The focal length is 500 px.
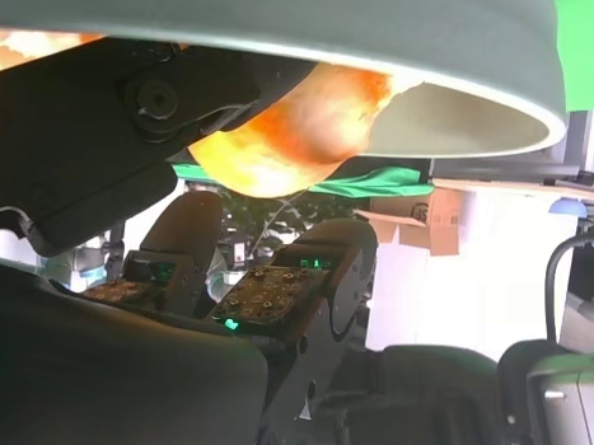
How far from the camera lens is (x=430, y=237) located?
2.265m

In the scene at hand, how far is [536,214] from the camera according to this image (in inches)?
82.02

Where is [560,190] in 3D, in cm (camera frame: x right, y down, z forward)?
(93.8, -11.6, 180.8)

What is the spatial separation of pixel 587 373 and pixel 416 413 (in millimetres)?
63

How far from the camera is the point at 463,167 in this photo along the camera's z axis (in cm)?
212.9

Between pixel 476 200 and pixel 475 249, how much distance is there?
0.745 ft

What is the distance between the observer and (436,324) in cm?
247.4

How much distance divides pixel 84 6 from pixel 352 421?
0.182 m

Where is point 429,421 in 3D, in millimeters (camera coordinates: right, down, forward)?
(52, 78, 197)

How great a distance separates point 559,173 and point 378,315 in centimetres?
125.4

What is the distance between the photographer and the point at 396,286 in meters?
2.676

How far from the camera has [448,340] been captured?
2426 millimetres

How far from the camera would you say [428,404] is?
201 mm

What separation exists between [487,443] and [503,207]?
2166 millimetres

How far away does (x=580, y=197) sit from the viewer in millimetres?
1841

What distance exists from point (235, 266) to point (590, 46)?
3.449ft

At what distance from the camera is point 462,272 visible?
2.357m

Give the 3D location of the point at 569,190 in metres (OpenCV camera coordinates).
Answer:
(0.970, -0.116, 1.811)
